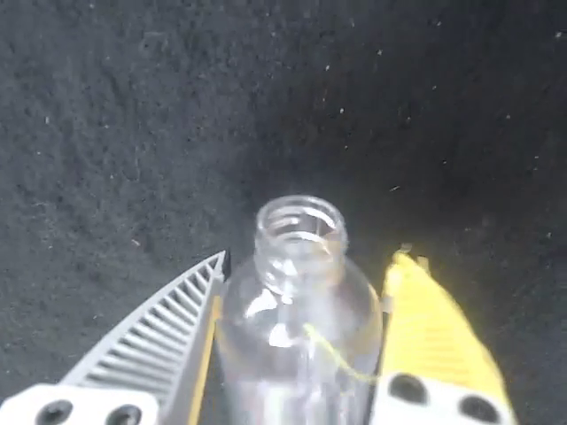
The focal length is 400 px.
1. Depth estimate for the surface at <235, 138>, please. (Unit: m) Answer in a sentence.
In camera coordinates, the surface at <235, 138> has a depth of 0.131 metres.
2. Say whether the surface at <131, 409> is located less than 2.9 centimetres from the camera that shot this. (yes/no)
No.
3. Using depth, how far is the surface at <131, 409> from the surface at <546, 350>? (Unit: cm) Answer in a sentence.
The real-world distance between the surface at <131, 409> and the surface at <546, 350> is approximately 15.1 centimetres.
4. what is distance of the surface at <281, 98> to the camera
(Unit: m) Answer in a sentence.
The z-distance from the camera to the surface at <281, 98> is 0.124 metres.
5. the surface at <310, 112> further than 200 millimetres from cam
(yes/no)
No.
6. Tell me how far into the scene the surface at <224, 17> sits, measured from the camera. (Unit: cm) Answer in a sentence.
Measured from the camera, the surface at <224, 17> is 11.5 centimetres away.
